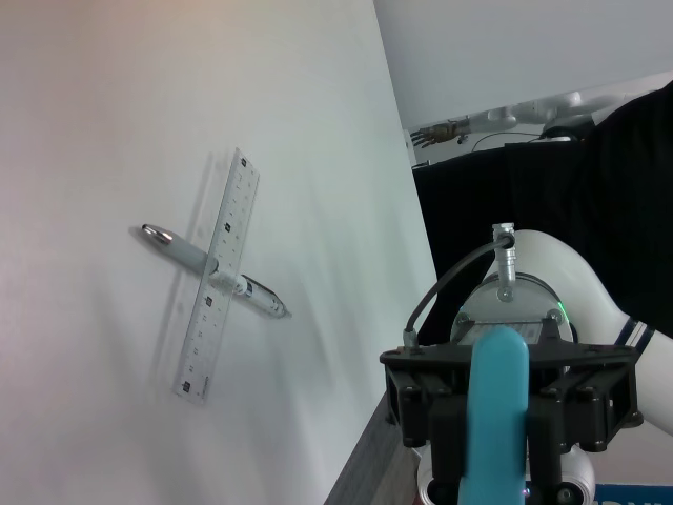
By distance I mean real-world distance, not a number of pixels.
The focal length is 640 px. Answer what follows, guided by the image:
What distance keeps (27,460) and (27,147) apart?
0.13 metres

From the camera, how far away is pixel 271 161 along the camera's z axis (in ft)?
1.51

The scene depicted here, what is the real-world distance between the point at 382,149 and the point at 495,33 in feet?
0.61

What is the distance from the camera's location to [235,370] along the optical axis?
1.282ft

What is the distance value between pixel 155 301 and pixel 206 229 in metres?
0.06

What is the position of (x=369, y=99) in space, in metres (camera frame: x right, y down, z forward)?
(0.041, -0.158, 0.651)

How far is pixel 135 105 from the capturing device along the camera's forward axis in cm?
34.1

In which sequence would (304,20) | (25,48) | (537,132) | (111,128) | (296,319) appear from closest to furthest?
1. (25,48)
2. (111,128)
3. (296,319)
4. (304,20)
5. (537,132)

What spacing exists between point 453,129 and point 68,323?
7.047 feet

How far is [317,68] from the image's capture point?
0.55 meters

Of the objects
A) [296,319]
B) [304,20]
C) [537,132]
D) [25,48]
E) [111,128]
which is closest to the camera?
[25,48]

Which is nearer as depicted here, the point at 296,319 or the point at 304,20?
the point at 296,319

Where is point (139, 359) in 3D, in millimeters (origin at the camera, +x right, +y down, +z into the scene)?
(-95, 52, 321)

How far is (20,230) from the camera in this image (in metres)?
0.27

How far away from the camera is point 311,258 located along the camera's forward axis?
0.50 metres

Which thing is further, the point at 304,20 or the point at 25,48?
the point at 304,20

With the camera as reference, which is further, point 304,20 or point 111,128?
point 304,20

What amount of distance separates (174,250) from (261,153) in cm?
13.2

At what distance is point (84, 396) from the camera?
0.945 feet

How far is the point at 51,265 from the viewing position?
281 millimetres

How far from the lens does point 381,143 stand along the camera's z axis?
66.3 centimetres

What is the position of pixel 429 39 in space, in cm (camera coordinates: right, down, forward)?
(11.3, -24.3, 72.7)

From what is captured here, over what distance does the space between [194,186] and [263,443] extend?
6.58 inches
